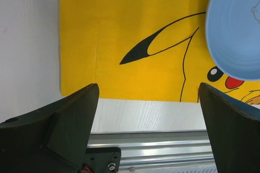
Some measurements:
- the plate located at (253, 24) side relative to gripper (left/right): right
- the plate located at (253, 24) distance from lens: 0.24 meters
